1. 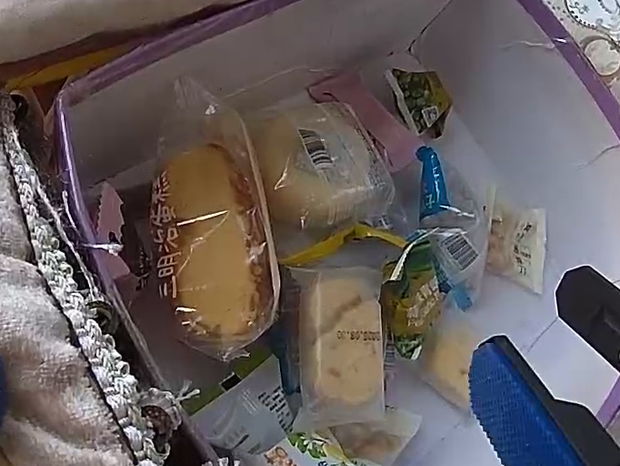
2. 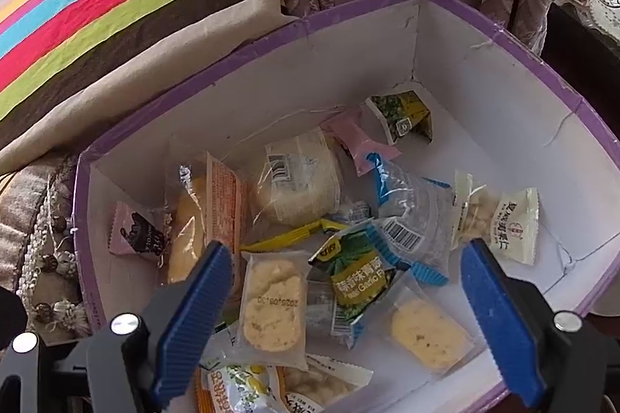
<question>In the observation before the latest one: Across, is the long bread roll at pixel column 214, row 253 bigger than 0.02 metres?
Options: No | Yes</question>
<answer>Yes</answer>
